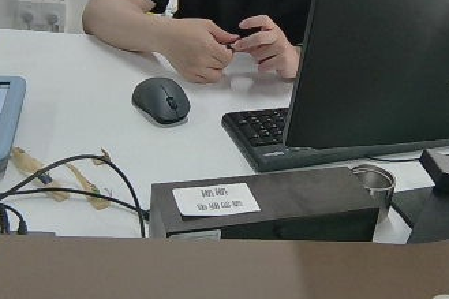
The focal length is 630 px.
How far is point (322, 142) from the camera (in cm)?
62.7
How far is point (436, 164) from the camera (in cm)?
75.7
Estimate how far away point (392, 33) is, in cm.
58.2
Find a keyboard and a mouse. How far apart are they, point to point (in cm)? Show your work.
Keyboard: at (254, 131), depth ≈ 87.4 cm
Mouse: at (157, 97), depth ≈ 90.7 cm
Gap in the image plane ≈ 14.8 cm
Depth gap = 90.7 - 87.4 = 3.3 cm
Distance = √(gap in the image plane² + depth gap²) = √(14.8² + 3.3²) = 15.2 cm
